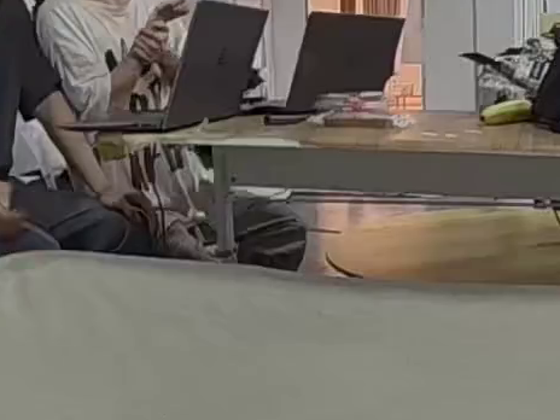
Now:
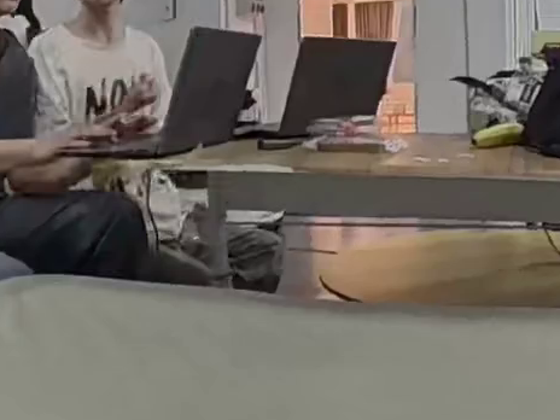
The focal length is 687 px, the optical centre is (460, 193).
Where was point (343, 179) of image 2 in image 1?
[350, 153]
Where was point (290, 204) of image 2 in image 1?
[297, 181]
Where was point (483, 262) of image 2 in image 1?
[492, 241]
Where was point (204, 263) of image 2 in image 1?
[209, 240]
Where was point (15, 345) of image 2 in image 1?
[15, 320]
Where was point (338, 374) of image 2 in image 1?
[343, 350]
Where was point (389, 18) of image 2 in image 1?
out of view
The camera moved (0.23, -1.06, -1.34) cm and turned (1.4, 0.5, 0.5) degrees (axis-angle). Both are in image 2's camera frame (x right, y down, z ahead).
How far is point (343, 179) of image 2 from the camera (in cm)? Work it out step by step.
Same point in image 1: (350, 153)
Lens distortion: small
Without the rotation = (350, 153) rotated by (-1.4, -0.5, -0.5) degrees = (344, 171)
Shift in y = 171 - 179 = -8 px, too small to triangulate
Estimated depth ≈ 109.0 cm
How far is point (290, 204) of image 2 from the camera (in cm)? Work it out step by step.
Same point in image 1: (297, 181)
Lens distortion: small
Without the rotation = (297, 181) rotated by (-1.4, -0.5, -0.5) degrees = (291, 199)
Shift in y = 199 - 204 = -5 px, too small to triangulate
Estimated depth ≈ 118.7 cm
